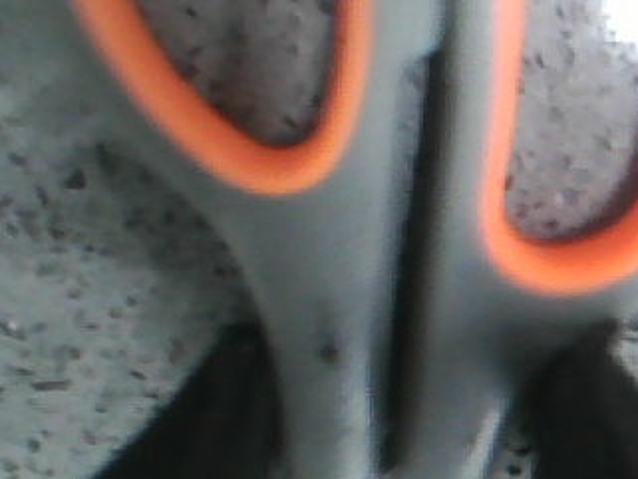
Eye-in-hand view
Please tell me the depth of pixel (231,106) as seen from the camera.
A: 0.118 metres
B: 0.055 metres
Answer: A
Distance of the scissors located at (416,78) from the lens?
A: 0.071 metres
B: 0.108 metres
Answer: B
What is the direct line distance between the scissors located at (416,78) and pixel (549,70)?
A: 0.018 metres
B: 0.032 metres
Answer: A
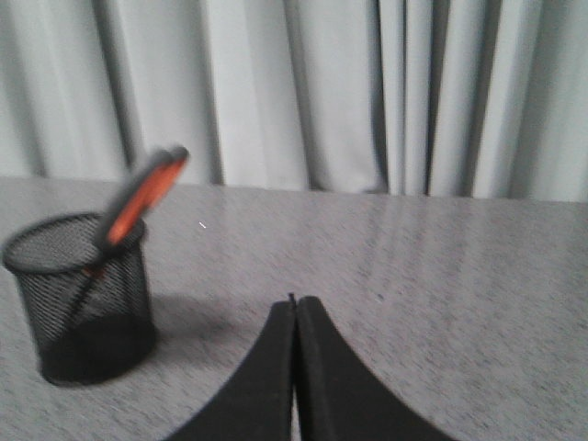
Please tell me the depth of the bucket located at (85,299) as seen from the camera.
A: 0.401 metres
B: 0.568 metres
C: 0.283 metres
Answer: C
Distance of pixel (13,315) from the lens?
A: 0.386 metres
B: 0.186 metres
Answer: A
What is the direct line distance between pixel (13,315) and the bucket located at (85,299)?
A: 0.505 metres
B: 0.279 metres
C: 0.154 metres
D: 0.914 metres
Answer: C
